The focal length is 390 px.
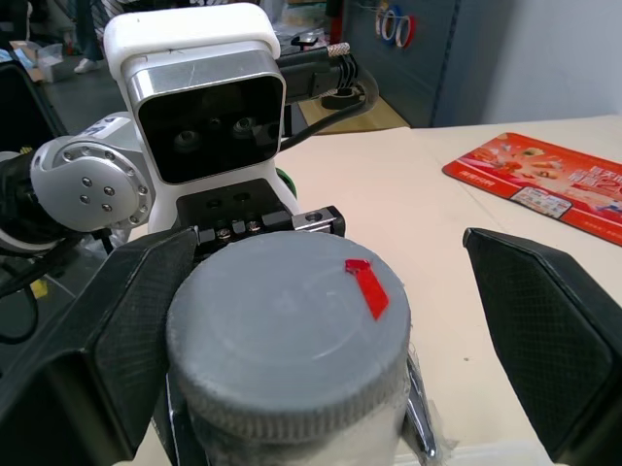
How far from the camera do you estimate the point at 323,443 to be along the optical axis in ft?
0.212

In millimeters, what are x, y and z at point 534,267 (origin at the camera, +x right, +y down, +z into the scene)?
(42, 7, 72)

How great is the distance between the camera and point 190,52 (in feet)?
0.339

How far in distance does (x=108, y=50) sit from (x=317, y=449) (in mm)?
110

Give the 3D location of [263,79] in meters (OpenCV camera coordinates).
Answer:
(-0.012, -0.043, 0.107)

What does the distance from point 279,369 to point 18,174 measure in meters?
0.232

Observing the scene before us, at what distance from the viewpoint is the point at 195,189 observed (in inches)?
5.78

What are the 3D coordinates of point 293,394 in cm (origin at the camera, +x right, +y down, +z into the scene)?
(-0.2, 2.6, 6.2)

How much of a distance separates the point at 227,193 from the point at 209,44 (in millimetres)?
57

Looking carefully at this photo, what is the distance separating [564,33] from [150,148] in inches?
40.18

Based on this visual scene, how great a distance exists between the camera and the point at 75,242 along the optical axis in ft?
0.882

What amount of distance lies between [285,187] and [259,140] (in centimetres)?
3.9

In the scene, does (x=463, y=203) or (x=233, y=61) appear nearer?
(x=233, y=61)

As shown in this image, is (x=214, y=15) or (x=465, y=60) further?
(x=465, y=60)

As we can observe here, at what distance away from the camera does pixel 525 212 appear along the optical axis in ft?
1.493

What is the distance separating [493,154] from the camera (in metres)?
0.571

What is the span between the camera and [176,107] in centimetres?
10.4

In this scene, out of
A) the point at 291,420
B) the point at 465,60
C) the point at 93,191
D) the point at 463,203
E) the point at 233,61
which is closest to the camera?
the point at 291,420

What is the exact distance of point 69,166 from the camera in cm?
20.3

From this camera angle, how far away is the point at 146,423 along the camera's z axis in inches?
2.56

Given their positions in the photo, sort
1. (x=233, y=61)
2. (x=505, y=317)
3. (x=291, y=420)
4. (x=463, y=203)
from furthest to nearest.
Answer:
(x=463, y=203) > (x=233, y=61) > (x=505, y=317) > (x=291, y=420)

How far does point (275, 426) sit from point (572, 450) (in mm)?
49

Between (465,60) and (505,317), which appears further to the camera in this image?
(465,60)
